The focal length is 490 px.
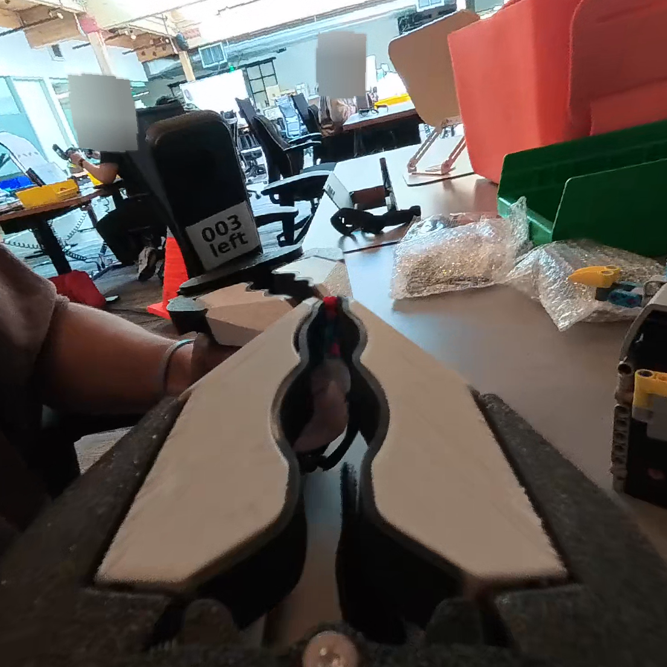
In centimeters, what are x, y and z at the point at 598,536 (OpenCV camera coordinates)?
(3.8, 2.9, 6.7)

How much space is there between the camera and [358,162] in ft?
5.631

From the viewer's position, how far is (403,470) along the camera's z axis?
78mm

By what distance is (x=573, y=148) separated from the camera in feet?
2.122

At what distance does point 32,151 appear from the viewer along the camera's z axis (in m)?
3.403

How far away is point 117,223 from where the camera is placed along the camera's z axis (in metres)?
3.491

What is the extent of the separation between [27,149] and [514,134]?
142.40 inches

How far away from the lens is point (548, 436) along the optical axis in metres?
0.308

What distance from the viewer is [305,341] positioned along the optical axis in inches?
4.47

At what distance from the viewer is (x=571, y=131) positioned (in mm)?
666

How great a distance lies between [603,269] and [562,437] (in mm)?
107

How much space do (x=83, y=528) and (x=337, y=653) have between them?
0.040 metres

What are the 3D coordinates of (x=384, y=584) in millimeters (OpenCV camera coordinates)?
(8, 39, 73)

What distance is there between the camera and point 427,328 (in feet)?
1.575

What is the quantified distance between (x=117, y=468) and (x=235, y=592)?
1.14 inches

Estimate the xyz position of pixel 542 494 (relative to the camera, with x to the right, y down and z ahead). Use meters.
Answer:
(0.032, 0.025, 0.073)
